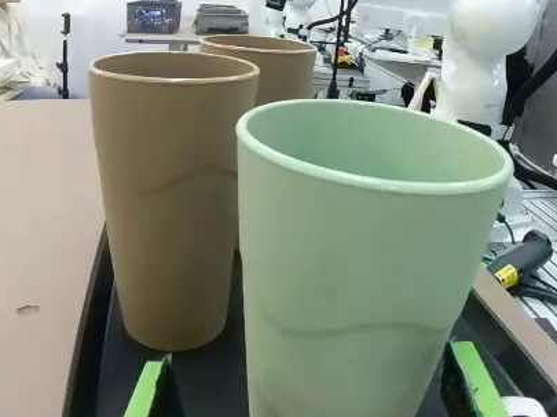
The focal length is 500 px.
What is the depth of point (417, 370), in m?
0.154
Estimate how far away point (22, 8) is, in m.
2.733
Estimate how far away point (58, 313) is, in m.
0.292
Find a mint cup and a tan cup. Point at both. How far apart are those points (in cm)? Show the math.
Mint cup: pixel (362, 311), depth ≈ 13.5 cm
Tan cup: pixel (173, 209), depth ≈ 23.0 cm
Gap in the image plane ≈ 8.4 cm
Depth gap = 23.0 - 13.5 = 9.5 cm
Straight-line distance = √(gap in the image plane² + depth gap²) = √(8.4² + 9.5²) = 12.7 cm
